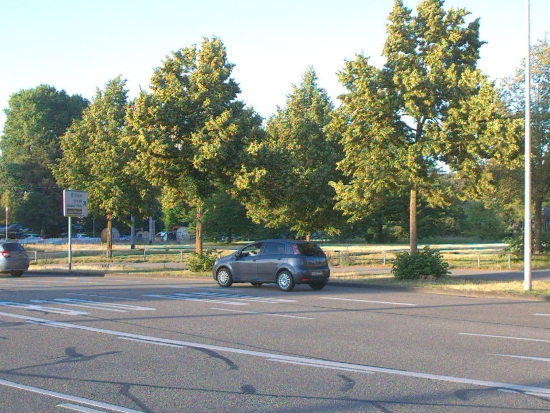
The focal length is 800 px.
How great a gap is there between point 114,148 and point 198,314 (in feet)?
93.4

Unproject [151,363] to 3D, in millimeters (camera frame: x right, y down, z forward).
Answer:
(-1469, 1781, 9389)

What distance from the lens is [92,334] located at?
12162 mm

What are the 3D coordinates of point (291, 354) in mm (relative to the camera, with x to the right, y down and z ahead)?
(213, 1849, 10387)

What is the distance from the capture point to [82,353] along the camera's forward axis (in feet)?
33.5

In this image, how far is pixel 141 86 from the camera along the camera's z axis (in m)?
31.1

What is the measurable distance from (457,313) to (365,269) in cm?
1672

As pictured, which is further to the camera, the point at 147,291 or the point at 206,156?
the point at 206,156

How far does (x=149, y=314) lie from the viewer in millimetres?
15673

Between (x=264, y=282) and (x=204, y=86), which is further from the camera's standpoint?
(x=204, y=86)

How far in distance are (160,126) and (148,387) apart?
2456 cm

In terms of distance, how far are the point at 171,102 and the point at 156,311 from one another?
17101 mm

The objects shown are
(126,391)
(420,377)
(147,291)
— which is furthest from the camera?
(147,291)

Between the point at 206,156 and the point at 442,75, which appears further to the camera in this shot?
the point at 206,156

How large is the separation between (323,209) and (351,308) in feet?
66.4

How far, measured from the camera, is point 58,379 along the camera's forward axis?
27.4 feet

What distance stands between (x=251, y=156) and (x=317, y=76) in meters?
10.2

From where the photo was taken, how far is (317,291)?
22914mm

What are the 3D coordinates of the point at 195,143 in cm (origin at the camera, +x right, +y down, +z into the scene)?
(-315, -239, 3153)

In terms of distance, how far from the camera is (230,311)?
1637 centimetres

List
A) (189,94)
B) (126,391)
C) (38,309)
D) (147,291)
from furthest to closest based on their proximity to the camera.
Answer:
(189,94)
(147,291)
(38,309)
(126,391)

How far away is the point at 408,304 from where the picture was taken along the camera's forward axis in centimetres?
1879

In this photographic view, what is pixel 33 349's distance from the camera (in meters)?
10.5
